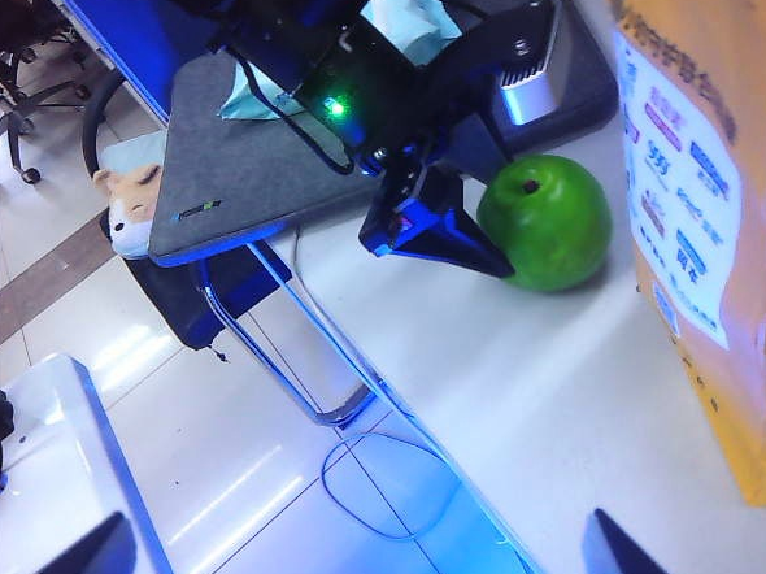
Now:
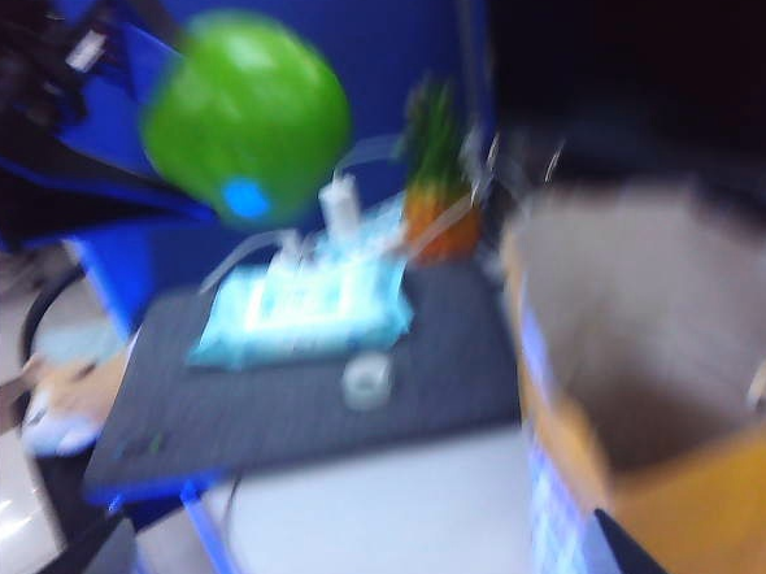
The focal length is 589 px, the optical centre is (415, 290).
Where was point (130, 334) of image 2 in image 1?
[167, 113]
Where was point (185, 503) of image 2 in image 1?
[278, 280]
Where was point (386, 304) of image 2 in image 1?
[428, 12]
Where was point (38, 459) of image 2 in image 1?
[131, 259]
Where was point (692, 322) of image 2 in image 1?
out of view
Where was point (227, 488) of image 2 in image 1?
[290, 242]
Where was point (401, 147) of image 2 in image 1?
out of view
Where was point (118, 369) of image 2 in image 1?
hidden
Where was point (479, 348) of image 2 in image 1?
hidden
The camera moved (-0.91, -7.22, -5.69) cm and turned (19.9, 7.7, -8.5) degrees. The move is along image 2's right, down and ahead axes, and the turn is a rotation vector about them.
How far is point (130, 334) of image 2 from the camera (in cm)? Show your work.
In image 1: (167, 113)
Lens distortion: small
With the camera's turn undone = (167, 113) rotated by (-19.9, -7.7, 8.5) degrees = (99, 277)
Disparity in y = 277 - 334 = -57 px
Pixels from centre = 277 - 290 = -13 px
Depth = (focal length * move down - pixels from centre * move ahead) / disparity = (589 * (-7.22) - (-13) * (-5.69)) / (-57) = (-4252.58 - 73.97) / (-57) = -4326.55 / (-57) = 75.9 cm
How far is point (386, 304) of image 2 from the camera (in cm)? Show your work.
In image 1: (428, 12)
Lens distortion: small
With the camera's turn undone = (428, 12) rotated by (-19.9, -7.7, 8.5) degrees = (374, 233)
Disparity in y = 233 - 304 = -71 px
Pixels from centre = 233 - 290 = -57 px
Depth = (focal length * move down - pixels from centre * move ahead) / disparity = (589 * (-7.22) - (-57) * (-5.69)) / (-71) = (-4252.58 - 324.33) / (-71) = -4576.91 / (-71) = 64.5 cm
